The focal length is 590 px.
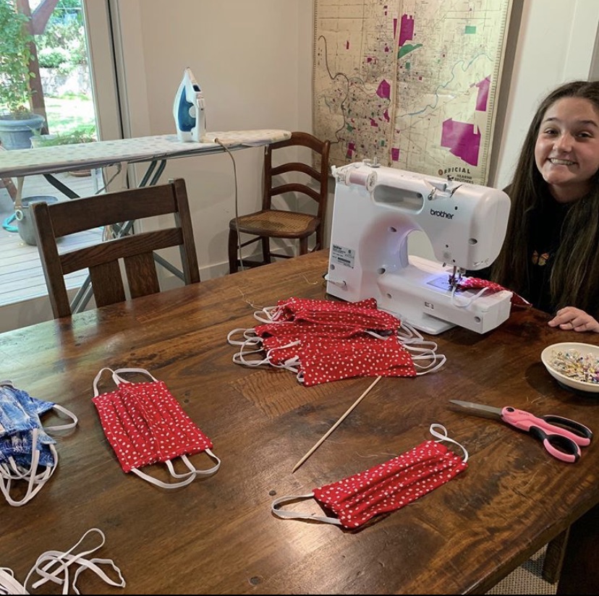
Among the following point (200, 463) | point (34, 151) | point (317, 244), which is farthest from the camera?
point (317, 244)

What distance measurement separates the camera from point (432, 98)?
8.80 feet

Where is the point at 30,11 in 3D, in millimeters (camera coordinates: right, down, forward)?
(-1145, -1218, 2516)

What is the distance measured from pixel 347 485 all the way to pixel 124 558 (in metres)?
0.32

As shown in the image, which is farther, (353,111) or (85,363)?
(353,111)

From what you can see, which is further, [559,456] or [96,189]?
[96,189]

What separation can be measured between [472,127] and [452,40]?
0.38 metres

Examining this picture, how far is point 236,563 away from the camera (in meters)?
0.76

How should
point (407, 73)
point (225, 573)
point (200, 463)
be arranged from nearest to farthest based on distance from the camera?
point (225, 573)
point (200, 463)
point (407, 73)

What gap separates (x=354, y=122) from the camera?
314 centimetres

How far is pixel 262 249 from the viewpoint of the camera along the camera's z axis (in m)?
3.57

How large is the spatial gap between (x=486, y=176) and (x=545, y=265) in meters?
0.98

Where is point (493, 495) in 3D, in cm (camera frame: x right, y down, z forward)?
(29, 29, 88)

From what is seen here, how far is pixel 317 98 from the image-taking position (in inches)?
131

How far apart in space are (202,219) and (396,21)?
4.60ft

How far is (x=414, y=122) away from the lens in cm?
280

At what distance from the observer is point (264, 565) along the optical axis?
2.50ft

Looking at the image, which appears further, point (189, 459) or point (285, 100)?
point (285, 100)

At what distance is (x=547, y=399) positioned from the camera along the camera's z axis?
1.12 metres

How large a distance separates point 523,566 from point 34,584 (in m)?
1.42

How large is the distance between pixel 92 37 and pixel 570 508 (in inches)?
105

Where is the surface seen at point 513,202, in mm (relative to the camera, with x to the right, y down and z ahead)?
(604, -270, 1669)

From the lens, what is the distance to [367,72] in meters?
2.99
